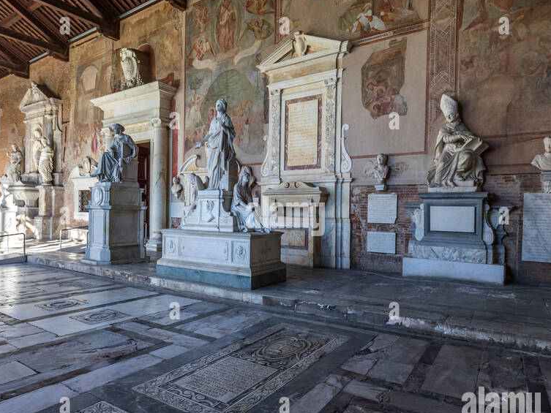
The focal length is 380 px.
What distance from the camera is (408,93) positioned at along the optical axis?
8.00m

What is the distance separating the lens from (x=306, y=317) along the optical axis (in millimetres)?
4739

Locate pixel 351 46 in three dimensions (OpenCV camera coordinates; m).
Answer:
(1.70, -3.47, 8.87)

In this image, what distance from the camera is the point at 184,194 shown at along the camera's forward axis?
1169cm

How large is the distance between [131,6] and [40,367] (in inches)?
543

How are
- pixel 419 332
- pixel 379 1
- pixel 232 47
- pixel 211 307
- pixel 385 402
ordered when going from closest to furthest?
1. pixel 385 402
2. pixel 419 332
3. pixel 211 307
4. pixel 379 1
5. pixel 232 47

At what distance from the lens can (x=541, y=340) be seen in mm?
3451

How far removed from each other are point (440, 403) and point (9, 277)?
25.7 ft

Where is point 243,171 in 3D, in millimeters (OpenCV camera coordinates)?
(-523, -536, 6443)

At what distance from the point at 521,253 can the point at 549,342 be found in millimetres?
3661

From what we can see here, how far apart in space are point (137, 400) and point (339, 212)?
661 cm

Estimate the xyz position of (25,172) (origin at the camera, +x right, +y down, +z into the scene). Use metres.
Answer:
(-10.63, -1.33, 16.84)

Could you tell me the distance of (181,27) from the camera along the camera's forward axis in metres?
12.5

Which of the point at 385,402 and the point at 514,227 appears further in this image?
the point at 514,227

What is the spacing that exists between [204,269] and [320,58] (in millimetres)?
5732

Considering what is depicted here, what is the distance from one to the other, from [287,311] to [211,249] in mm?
1973

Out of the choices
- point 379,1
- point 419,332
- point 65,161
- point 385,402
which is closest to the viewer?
point 385,402

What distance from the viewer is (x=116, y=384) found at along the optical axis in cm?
277

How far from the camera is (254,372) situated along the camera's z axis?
9.95 feet

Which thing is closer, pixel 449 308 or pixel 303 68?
pixel 449 308

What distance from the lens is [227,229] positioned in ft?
20.9

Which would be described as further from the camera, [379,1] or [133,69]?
[133,69]

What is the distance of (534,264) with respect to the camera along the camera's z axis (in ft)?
21.2
